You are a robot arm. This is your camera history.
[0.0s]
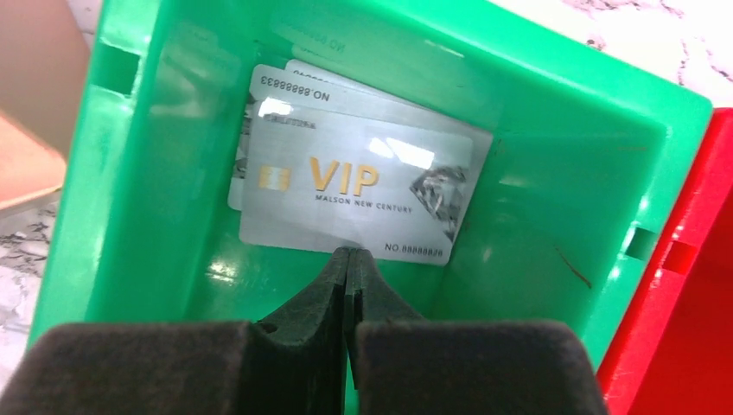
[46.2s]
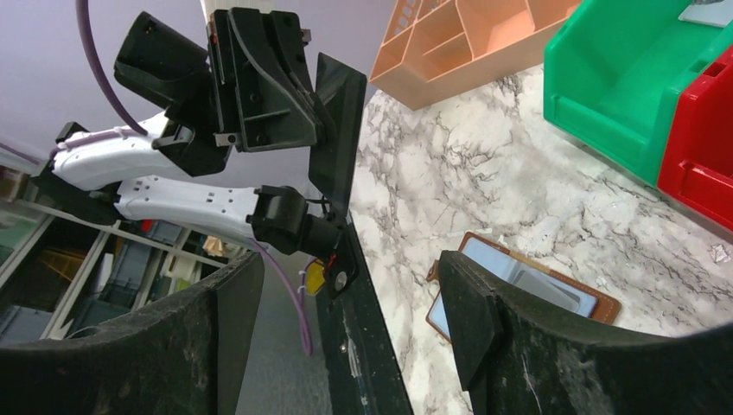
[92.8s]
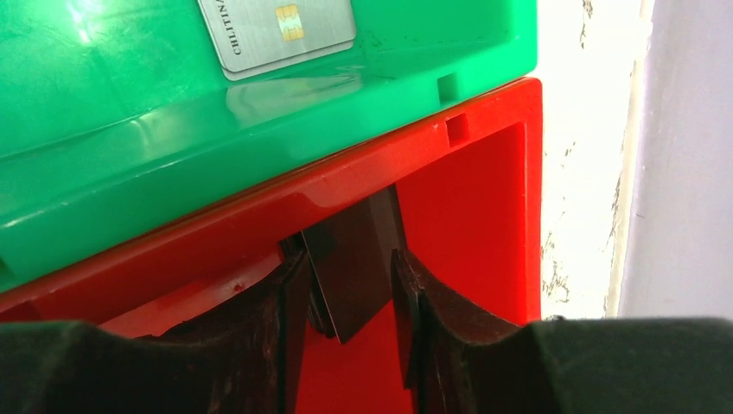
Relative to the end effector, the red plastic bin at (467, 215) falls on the right.
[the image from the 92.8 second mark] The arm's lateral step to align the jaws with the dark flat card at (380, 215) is 0.5in right.
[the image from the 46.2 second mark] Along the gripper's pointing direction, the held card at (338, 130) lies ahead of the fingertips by 3.5in.
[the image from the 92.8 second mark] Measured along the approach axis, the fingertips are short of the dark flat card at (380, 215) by 1.0in.
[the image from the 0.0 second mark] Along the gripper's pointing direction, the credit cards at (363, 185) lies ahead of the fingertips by 0.8in.
